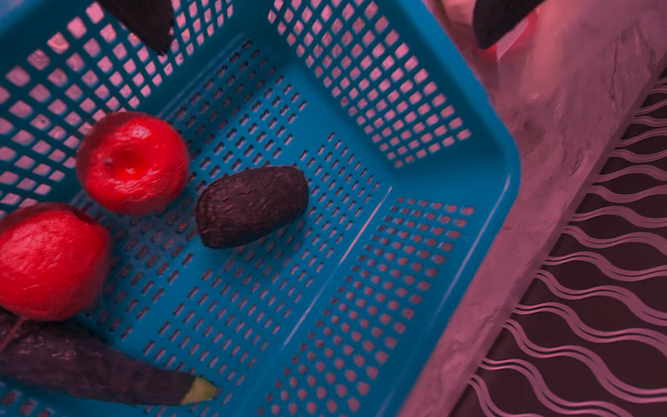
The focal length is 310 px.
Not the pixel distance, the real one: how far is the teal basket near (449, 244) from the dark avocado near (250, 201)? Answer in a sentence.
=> From the teal basket near (449, 244) to the dark avocado near (250, 201) it is 14.1 cm.
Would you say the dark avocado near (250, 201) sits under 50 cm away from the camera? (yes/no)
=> Yes.
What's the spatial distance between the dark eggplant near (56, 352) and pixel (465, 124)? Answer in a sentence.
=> A string stretched from the dark eggplant near (56, 352) to pixel (465, 124) would measure 29.6 cm.
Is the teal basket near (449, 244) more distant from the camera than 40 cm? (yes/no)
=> No.
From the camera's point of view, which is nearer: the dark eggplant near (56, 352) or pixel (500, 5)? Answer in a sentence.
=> In this photo, of the dark eggplant near (56, 352) and pixel (500, 5), the one closer to the camera is pixel (500, 5).
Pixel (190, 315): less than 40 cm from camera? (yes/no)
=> Yes.
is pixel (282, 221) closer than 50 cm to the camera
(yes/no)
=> Yes.
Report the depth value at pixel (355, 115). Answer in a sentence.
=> Pixel (355, 115) sits 26.8 cm from the camera.
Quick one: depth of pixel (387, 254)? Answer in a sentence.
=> The image puts pixel (387, 254) at a depth of 25.3 cm.
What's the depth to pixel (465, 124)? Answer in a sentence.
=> Relative to the camera, pixel (465, 124) sits at a depth of 22.3 cm.
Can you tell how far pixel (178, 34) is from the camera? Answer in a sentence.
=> Pixel (178, 34) lies at roughly 19.5 cm from the camera.
